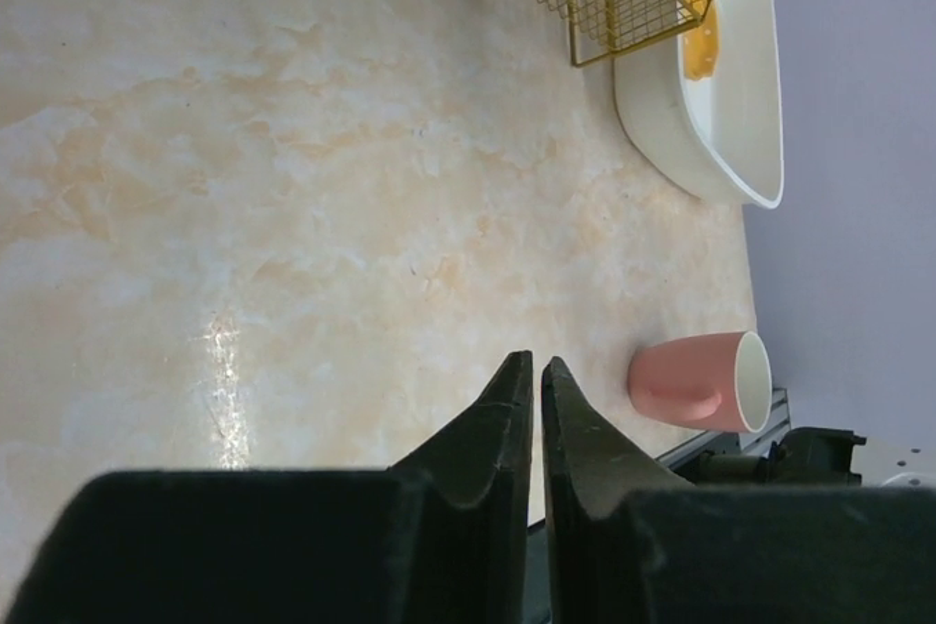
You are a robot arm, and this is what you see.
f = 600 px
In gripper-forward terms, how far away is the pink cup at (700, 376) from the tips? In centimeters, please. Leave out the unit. 17.1
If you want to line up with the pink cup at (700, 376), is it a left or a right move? right
